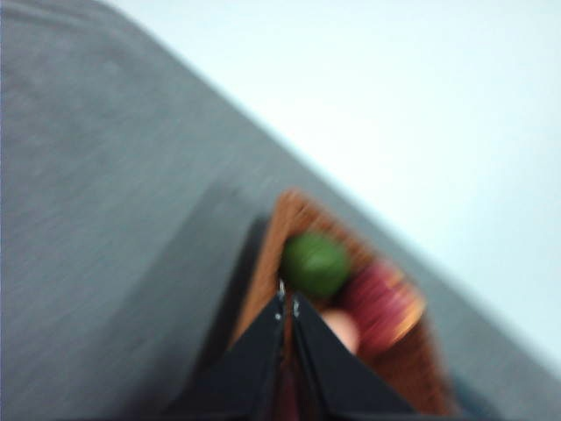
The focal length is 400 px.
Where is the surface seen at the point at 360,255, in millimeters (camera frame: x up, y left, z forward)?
(-50, -76, 436)

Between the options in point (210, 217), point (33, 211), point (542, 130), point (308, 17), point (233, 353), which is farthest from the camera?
point (542, 130)

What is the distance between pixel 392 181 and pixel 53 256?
62.0 centimetres

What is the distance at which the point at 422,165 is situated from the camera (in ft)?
2.437

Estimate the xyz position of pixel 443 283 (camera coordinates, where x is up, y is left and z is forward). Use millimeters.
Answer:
(-143, -294, 772)

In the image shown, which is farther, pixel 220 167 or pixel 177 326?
pixel 220 167

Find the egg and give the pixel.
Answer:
[341,332]

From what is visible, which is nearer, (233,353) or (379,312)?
(233,353)

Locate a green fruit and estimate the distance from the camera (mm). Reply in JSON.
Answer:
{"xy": [314, 263], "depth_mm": 352}

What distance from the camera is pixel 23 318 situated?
212 mm

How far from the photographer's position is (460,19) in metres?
0.635

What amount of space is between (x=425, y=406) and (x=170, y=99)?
47.0cm

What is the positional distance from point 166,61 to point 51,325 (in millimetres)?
524

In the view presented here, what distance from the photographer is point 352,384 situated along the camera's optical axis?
0.255ft

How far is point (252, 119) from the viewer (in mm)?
724

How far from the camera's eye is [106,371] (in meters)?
0.222

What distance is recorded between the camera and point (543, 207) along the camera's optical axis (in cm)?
75.5

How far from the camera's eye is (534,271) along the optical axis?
80.8cm

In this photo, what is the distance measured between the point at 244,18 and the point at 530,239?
0.672 metres
